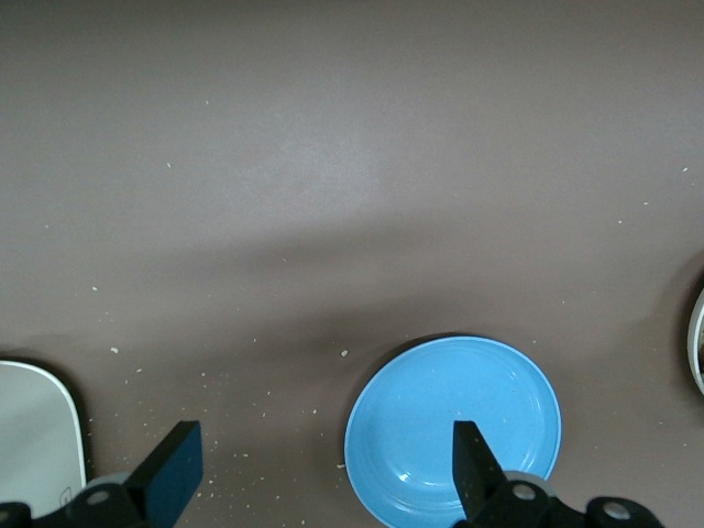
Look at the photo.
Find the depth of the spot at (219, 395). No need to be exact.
15 inches.

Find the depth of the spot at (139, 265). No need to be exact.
14 inches.

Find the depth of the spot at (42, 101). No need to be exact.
13 inches.

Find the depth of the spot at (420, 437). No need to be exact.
16 inches.

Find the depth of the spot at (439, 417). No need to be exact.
16 inches.

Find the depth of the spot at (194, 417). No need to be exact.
15 inches.

